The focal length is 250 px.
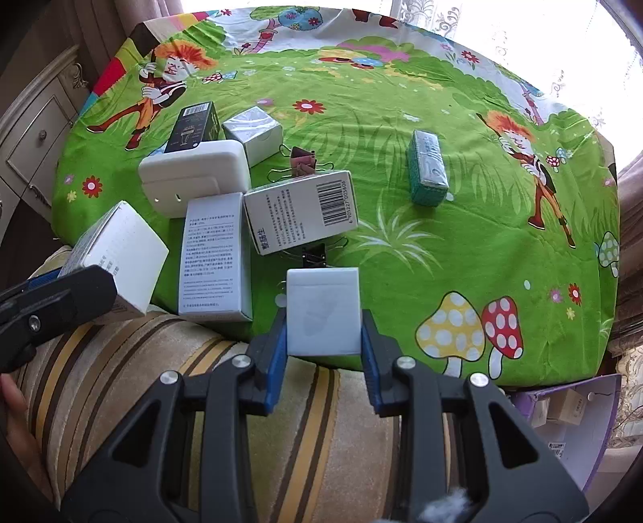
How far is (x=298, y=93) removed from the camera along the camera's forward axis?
0.28 m

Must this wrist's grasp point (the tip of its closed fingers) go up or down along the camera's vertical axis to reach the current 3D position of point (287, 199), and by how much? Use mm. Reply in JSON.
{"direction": "up", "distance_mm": 67}

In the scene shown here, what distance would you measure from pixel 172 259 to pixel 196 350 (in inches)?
3.67

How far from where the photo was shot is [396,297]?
0.575ft

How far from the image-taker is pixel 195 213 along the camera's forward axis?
0.15 meters

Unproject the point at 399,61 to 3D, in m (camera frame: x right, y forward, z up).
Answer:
(0.139, 0.350, 0.353)

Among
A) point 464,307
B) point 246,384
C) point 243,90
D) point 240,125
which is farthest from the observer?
point 243,90

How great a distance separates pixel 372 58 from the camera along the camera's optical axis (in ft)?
1.16

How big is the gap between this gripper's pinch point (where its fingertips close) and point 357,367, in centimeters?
5.5

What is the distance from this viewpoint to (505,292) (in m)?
0.18

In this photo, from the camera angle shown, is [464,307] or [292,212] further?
[464,307]

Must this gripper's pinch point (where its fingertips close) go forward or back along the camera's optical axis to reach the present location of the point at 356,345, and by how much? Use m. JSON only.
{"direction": "back", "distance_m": 0.027}

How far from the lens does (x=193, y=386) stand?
0.215 ft

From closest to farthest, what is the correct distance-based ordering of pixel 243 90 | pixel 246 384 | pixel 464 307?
pixel 246 384, pixel 464 307, pixel 243 90

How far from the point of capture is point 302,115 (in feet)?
0.83

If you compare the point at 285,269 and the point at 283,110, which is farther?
the point at 283,110

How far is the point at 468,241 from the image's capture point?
19.8 cm

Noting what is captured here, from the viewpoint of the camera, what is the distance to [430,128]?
261mm

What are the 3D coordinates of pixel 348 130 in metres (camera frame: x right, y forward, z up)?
(0.025, 0.246, 0.130)

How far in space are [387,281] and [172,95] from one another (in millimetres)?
412

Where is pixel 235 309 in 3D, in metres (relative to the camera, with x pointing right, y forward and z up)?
(-0.051, 0.132, -0.034)

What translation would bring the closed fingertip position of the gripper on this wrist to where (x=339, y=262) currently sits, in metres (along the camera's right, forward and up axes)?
(0.010, 0.055, 0.027)

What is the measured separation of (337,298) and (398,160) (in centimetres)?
17.8

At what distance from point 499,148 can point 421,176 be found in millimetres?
207

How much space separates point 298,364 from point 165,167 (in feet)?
0.52

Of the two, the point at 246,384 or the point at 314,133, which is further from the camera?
the point at 314,133

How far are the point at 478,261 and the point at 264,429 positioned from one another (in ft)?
0.68
